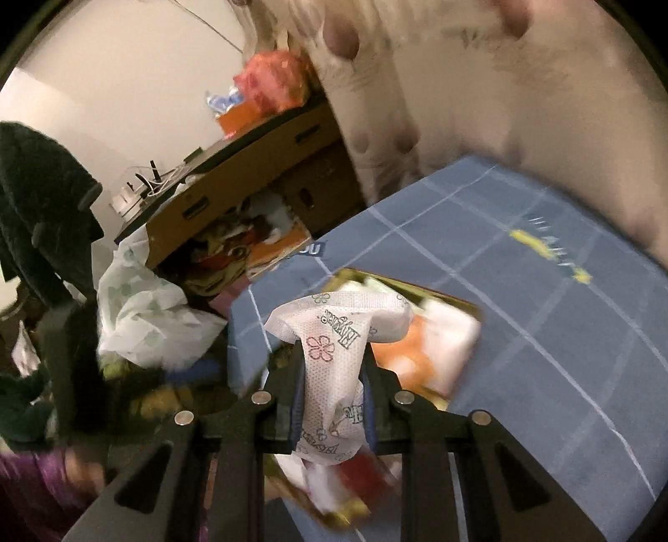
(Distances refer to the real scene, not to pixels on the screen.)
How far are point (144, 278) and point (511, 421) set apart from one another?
1.027 metres

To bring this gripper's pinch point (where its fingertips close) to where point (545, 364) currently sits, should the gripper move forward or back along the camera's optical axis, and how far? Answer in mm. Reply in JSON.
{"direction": "forward", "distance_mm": 55}

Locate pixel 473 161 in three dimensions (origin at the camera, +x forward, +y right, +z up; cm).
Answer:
(44.5, 30.0, 26.1)

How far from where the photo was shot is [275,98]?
0.656 m

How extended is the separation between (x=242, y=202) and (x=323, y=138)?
47.2cm

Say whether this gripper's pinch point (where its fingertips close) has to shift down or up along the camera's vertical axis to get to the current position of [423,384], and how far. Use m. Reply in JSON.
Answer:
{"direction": "down", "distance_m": 0.042}

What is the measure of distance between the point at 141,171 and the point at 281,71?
789 mm

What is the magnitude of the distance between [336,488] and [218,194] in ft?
2.636

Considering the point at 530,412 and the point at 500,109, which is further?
the point at 500,109

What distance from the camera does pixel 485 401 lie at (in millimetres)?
192

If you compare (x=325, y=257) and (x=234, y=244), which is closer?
(x=325, y=257)

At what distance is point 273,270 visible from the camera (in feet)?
1.419

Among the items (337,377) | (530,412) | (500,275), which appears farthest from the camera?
(500,275)

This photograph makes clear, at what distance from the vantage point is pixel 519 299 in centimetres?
24.1

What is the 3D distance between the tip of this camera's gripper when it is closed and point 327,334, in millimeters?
22

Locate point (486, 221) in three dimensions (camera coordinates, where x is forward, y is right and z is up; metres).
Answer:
(0.337, 0.236, 0.095)

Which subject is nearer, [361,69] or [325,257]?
[325,257]

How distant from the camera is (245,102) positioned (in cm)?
76.2

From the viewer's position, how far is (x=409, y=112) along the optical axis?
0.480 meters

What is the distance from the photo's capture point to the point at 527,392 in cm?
17.7

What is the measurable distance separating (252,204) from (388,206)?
791 millimetres

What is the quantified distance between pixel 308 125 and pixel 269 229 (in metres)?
0.514

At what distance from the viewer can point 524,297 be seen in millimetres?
240

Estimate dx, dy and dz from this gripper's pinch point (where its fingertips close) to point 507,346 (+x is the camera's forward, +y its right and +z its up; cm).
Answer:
(8.7, 17.9, -2.9)

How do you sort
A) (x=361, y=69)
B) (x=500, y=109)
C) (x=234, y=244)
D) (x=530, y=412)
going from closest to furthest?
(x=530, y=412) < (x=500, y=109) < (x=361, y=69) < (x=234, y=244)

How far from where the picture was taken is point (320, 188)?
35.23 inches

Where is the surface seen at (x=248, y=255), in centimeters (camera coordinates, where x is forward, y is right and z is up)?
(105.9, -36.1, 11.9)
